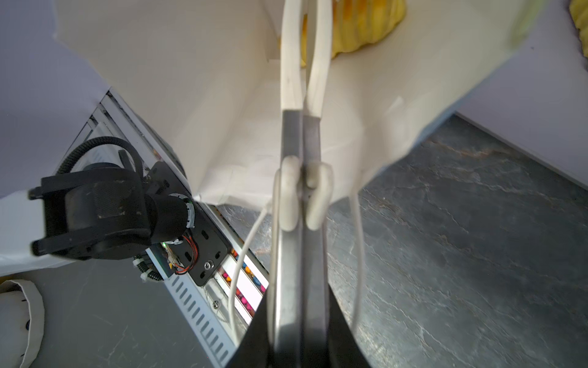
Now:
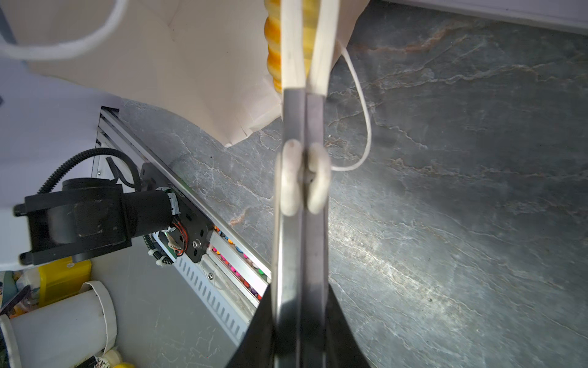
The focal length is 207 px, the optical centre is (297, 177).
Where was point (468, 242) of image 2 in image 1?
[492, 319]
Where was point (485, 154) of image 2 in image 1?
[512, 250]
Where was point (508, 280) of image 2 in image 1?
[520, 357]
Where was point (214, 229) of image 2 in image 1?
[231, 253]
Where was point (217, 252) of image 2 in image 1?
[228, 279]
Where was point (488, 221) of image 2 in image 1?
[510, 304]
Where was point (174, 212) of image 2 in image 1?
[188, 225]
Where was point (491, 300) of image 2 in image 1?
out of view
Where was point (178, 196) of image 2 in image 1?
[196, 208]
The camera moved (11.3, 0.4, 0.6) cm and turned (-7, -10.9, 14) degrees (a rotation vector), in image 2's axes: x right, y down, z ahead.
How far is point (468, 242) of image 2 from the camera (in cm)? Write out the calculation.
In image 1: (492, 319)
Lens distortion: small, but non-square pixels can throw off triangulation
Depth: about 16.4 cm
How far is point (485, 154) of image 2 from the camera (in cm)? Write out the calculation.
In image 1: (512, 250)
Lens distortion: small
Corrected for the turn = (512, 250) rotated by (7, 10.9, -14) degrees = (621, 167)
Parallax in x = 621 - 485 = 136 px
Pixels from centre = 621 - 297 = 324 px
Depth = (focal length * move right - pixels from centre * move ahead) / parallax = (207 * 11.3 - 324 * 0.6) / 136 = (2339.1 - 194.4) / 136 = 2144.7 / 136 = 15.8 cm
